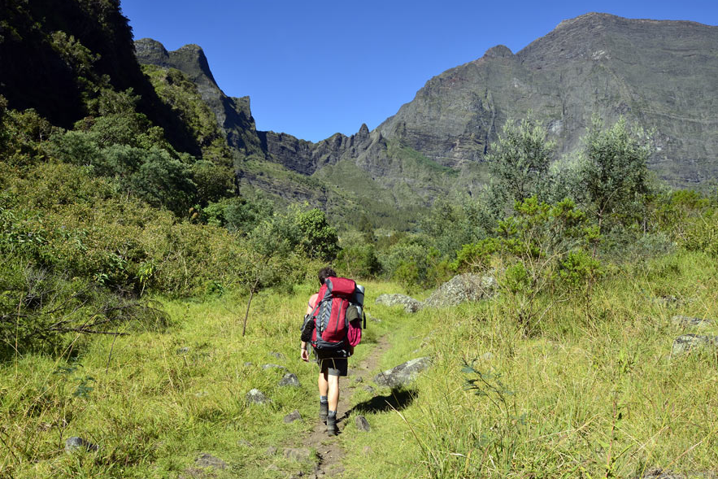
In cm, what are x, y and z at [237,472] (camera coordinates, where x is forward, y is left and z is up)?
(366, 129, -246)

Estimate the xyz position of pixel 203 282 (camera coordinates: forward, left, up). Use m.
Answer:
(13.64, 6.12, -1.70)

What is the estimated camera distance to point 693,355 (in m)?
4.05

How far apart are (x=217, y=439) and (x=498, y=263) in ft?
22.4

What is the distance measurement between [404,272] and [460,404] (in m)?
17.5

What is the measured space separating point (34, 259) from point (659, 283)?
14.3 meters

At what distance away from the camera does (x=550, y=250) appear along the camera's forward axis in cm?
994

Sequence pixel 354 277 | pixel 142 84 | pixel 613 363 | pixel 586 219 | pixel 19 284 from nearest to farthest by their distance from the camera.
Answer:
1. pixel 613 363
2. pixel 19 284
3. pixel 586 219
4. pixel 354 277
5. pixel 142 84

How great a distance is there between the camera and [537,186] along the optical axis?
1884 centimetres

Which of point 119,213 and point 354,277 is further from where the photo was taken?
point 354,277

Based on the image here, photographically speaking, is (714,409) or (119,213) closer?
(714,409)

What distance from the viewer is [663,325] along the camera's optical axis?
5.08 metres

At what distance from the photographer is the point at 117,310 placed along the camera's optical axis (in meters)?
7.86

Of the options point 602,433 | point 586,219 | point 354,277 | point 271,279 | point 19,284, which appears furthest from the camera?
point 354,277

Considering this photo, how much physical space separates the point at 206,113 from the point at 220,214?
52.9 m

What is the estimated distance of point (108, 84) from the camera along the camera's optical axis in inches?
1940

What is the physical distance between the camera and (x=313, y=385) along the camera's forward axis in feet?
22.0

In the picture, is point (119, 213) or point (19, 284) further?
point (119, 213)

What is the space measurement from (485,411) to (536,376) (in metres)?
1.07

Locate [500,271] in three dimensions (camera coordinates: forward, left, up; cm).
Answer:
(750, -307, -69)

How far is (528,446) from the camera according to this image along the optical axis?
2766mm

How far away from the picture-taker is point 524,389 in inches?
155

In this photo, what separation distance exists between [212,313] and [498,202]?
52.7 ft
